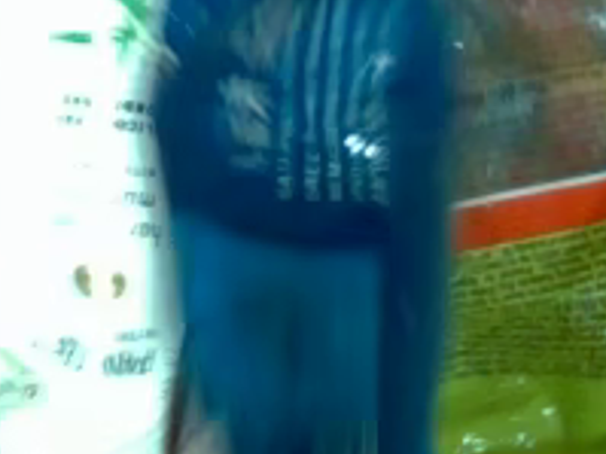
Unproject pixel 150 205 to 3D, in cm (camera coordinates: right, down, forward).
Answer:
(-3.1, -0.4, 20.3)

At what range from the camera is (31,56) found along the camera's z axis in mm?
202

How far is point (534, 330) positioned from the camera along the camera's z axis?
0.216 metres

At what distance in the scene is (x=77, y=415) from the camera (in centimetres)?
20.7

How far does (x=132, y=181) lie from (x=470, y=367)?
83mm

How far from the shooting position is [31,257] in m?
0.207

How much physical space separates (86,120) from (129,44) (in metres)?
0.017

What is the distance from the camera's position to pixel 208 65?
0.197 metres

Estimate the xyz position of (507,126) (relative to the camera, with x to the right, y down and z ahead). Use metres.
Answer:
(0.045, -0.022, 0.219)

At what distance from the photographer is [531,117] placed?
0.718 ft

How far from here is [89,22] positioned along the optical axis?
7.75 inches

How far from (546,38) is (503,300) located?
2.29 inches

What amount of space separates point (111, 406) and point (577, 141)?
11.6 centimetres

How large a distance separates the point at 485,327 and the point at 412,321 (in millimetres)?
24

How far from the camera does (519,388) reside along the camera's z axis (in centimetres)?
21.6

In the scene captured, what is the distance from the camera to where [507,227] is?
0.712ft

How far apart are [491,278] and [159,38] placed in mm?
87

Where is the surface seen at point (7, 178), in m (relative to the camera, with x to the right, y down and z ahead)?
(-0.063, -0.010, 0.209)
